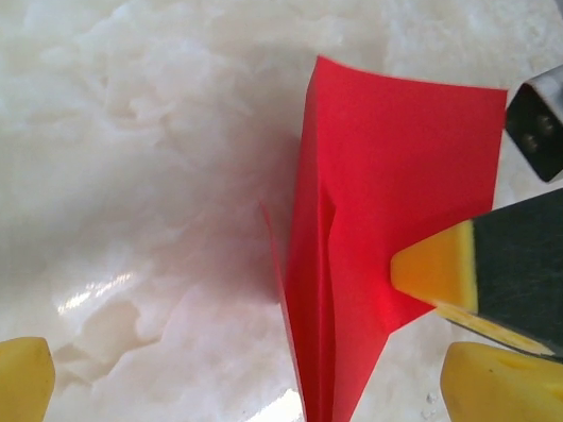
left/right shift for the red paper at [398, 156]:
7 cm to the right.
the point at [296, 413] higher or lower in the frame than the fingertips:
Lower.
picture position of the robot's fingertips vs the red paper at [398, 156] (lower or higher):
Lower.
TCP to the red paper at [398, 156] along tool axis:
12 cm.
